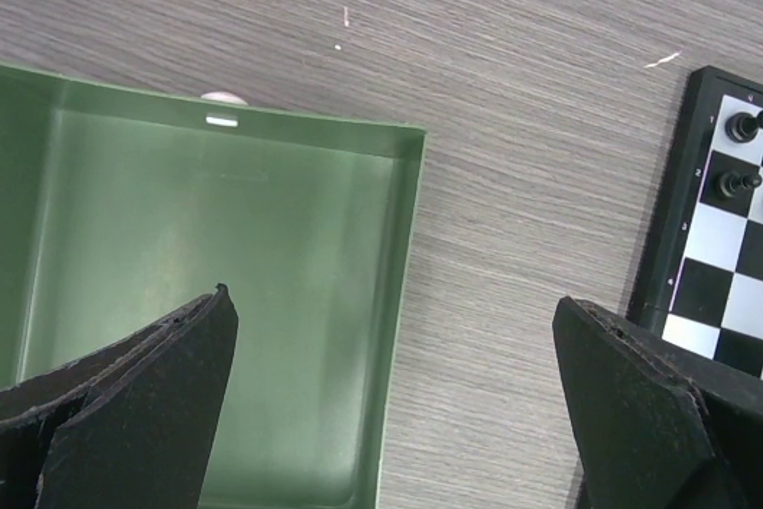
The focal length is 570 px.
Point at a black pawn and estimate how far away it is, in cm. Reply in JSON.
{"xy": [731, 182], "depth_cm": 31.6}
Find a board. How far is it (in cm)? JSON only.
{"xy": [760, 292], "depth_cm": 31.7}
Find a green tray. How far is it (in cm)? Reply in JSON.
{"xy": [109, 194], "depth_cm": 28.4}
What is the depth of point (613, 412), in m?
0.111
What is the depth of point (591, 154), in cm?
32.3
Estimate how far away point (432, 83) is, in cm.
31.1
